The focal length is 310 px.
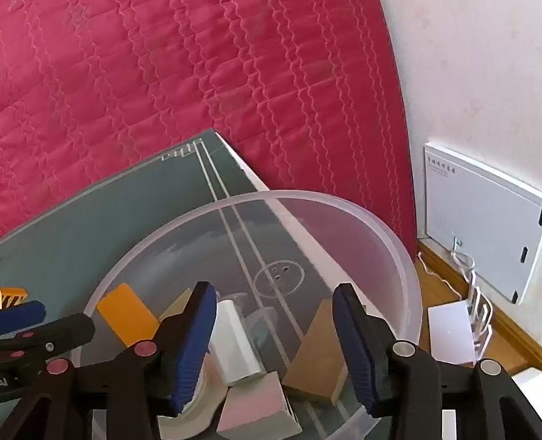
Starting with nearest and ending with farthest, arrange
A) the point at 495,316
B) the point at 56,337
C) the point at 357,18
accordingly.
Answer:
the point at 56,337 < the point at 357,18 < the point at 495,316

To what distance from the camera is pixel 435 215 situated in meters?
0.847

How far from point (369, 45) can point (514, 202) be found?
0.506m

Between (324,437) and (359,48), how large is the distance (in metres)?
0.757

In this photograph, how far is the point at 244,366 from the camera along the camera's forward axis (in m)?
0.139

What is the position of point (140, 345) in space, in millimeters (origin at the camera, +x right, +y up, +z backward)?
(-37, -36, -77)

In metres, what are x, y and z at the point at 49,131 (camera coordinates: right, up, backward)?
(-0.471, 0.183, -0.508)

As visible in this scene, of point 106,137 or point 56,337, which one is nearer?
point 56,337

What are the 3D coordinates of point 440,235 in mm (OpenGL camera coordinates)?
(529, -54, -862)

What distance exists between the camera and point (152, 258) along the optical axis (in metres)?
0.249

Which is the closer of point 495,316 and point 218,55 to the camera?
point 218,55

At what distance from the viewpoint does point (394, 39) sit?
0.658 metres

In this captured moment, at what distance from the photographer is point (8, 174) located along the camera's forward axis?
19.72 inches

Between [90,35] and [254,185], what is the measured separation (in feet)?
1.577

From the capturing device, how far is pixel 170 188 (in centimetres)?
42.4

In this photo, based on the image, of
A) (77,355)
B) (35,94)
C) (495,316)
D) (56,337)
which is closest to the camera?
(56,337)

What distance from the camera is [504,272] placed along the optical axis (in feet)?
2.034

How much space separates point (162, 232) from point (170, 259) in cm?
2.5

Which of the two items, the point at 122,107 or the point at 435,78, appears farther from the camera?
the point at 435,78

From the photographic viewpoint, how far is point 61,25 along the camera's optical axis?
16.48 inches

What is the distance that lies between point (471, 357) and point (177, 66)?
1.046 meters

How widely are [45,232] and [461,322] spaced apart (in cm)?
109.0

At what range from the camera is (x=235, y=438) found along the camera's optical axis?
0.108 meters
